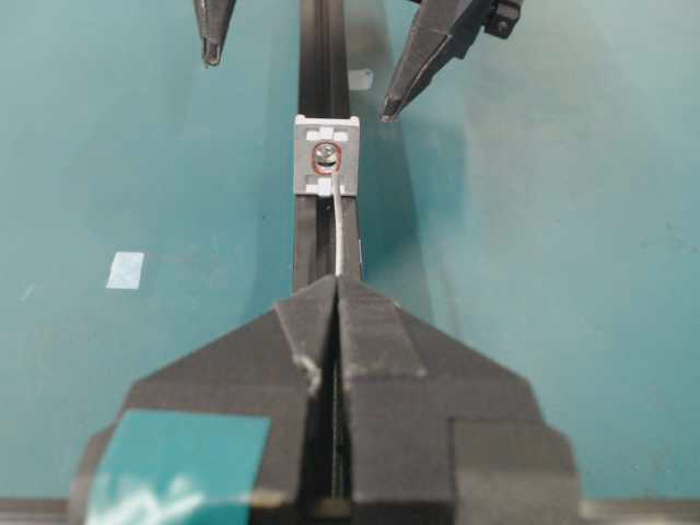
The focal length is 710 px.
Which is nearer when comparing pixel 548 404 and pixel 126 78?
pixel 548 404

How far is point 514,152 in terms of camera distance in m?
0.309

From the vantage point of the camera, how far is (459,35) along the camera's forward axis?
0.243m

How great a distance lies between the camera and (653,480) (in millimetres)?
201

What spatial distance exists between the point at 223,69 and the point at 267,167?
0.260 ft

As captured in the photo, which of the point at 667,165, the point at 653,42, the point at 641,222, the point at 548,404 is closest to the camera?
the point at 548,404

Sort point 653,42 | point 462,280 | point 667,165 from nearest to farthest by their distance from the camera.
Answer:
point 462,280 → point 667,165 → point 653,42

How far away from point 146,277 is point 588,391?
5.94 inches

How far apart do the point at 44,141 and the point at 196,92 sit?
7.0 cm

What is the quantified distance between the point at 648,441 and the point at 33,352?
0.188m

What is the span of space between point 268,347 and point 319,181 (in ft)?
0.416

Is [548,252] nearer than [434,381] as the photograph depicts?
No

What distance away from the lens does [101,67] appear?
336 mm

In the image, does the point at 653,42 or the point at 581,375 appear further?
the point at 653,42

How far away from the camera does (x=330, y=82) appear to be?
0.269 m

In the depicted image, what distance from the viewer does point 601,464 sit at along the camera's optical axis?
204 millimetres

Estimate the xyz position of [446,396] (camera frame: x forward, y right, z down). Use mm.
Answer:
(81, 12, 14)

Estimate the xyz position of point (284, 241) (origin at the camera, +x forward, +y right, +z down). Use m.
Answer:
(0.261, -0.022, -0.012)

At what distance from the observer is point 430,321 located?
0.782 ft

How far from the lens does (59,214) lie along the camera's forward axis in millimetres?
264

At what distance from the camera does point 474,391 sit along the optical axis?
8.2cm

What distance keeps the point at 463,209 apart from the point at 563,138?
0.073 m

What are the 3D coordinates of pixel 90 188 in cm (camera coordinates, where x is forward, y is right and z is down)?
(27.5, -9.9, -3.3)
